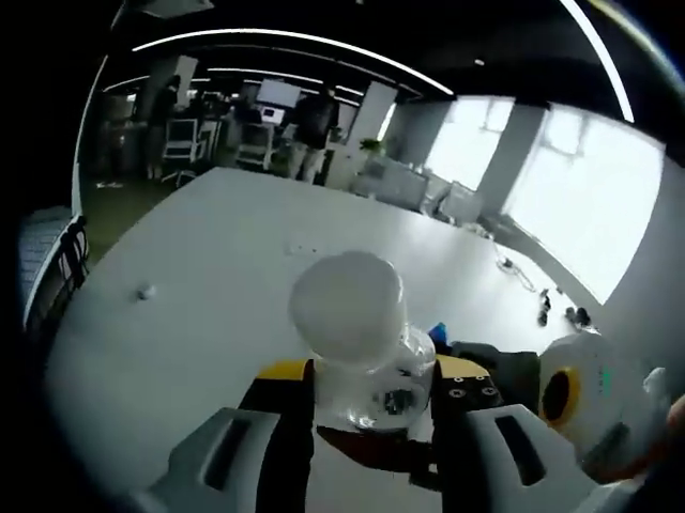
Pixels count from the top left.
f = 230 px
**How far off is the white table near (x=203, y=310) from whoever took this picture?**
Around 0.289 m.

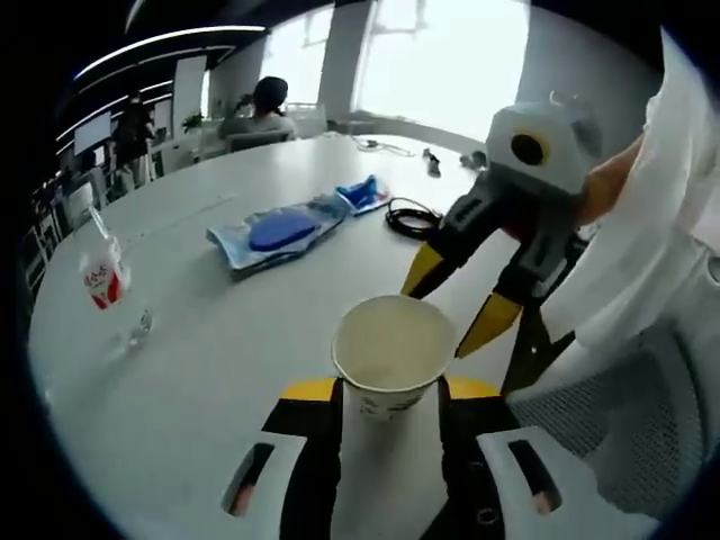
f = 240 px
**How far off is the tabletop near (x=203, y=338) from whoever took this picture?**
Around 0.184 m.

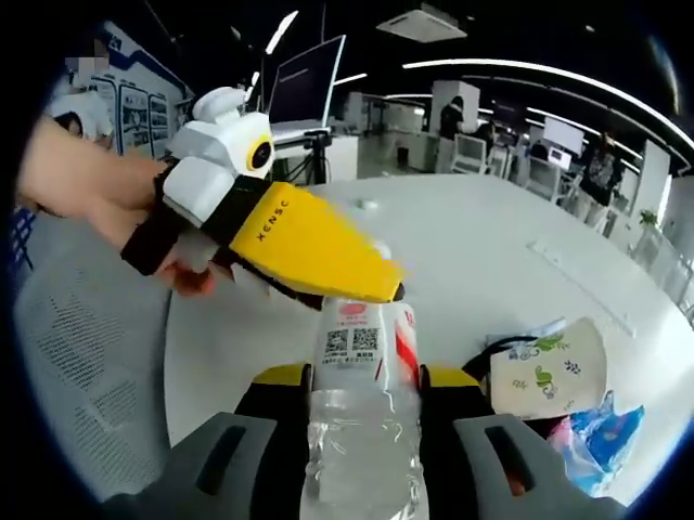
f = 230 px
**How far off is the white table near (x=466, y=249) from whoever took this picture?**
Around 0.336 m.

